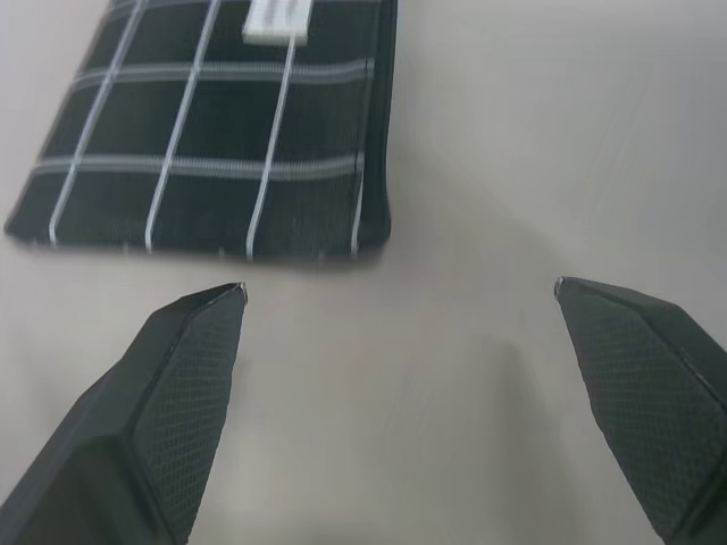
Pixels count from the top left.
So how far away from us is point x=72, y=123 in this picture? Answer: approx. 16.3cm
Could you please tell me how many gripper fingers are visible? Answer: There are two gripper fingers visible.
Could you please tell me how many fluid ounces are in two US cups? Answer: 16 US fluid ounces.
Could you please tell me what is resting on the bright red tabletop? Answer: The surface is actually pale grey, with a dark checked item on it.
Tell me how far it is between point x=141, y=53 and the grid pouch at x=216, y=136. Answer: approx. 5.4cm
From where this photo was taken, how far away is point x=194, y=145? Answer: approx. 14.9cm
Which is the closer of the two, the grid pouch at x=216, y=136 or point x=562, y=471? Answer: point x=562, y=471
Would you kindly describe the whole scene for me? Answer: A dark, flat item with a pale grid pattern and a white tag lies at the upper left on a plain, light grey surface. Two dark gripper fingers with textured inner faces reach in from the lower corners. The rest of the surface looks empty, with a few soft shadows.
